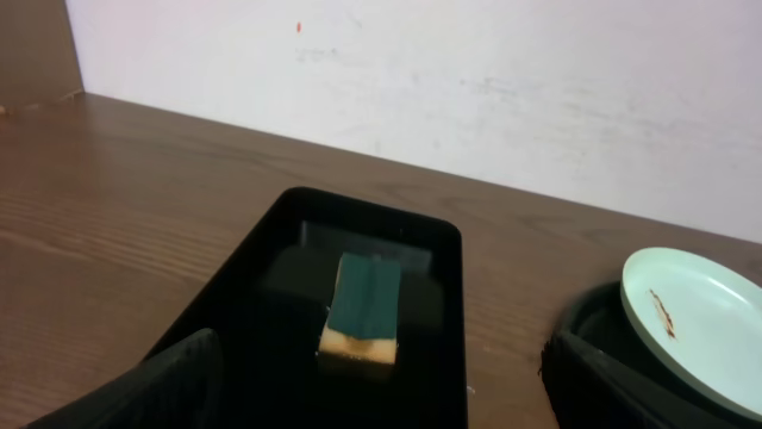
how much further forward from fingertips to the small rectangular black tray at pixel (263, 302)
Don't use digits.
One hundred eighty-four millimetres.
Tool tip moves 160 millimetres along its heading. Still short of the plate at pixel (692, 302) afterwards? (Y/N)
Y.
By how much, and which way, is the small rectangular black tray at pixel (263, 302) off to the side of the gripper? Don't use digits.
Ninety-nine millimetres left.
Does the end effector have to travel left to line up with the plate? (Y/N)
N.
